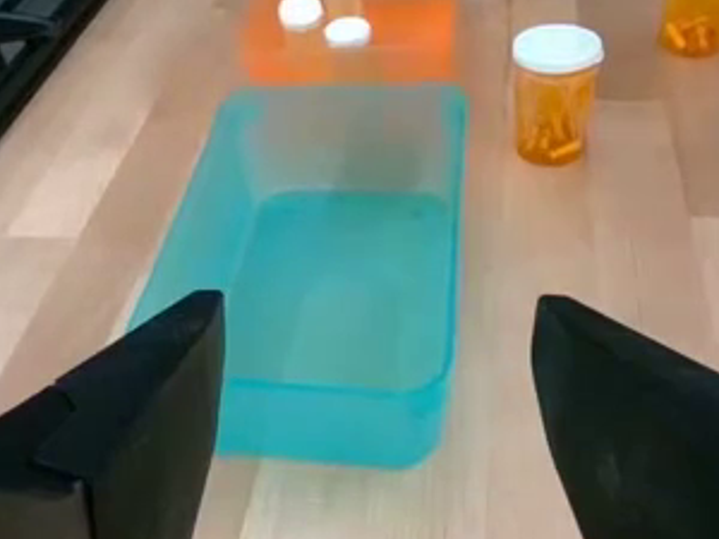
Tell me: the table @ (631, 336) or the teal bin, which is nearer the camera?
The table.
